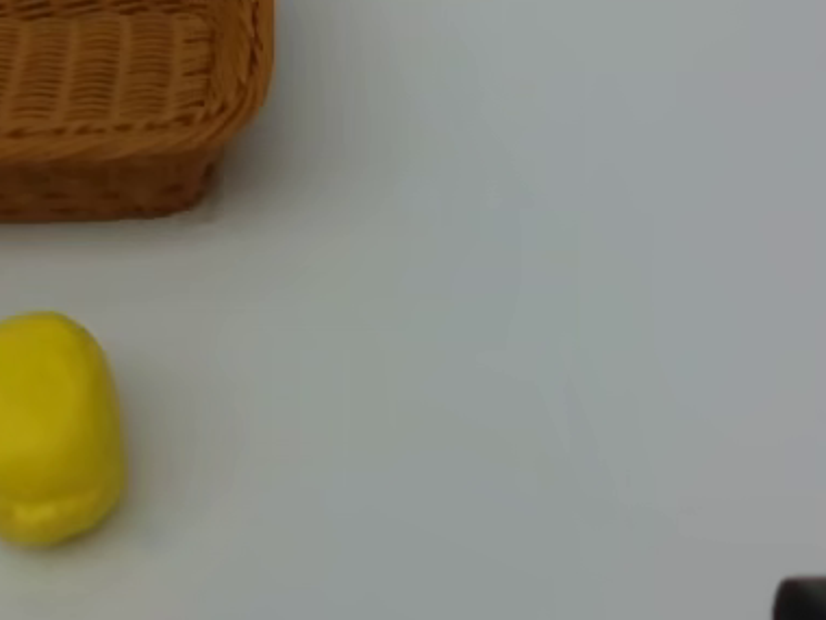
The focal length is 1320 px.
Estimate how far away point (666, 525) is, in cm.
43.4
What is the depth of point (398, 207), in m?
0.542
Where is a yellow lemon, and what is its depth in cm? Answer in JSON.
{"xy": [33, 429], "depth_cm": 41.0}
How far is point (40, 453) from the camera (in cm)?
40.8
